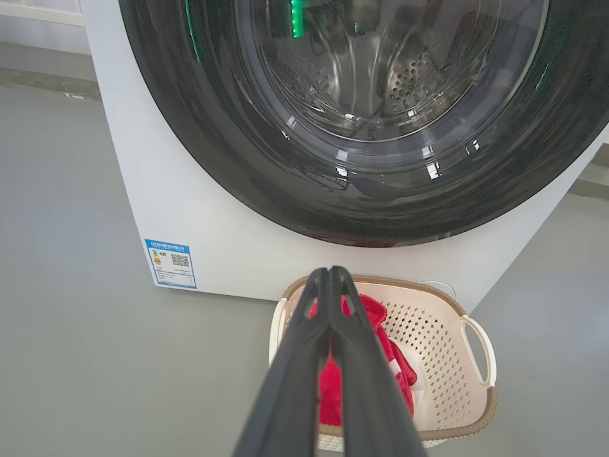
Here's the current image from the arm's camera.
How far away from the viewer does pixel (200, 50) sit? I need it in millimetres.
284 mm
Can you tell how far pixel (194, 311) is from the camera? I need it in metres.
0.52 m
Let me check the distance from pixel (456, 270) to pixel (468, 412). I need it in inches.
8 in
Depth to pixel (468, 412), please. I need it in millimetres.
359 mm
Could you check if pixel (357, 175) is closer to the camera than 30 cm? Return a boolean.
false
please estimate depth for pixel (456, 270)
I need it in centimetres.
46 cm
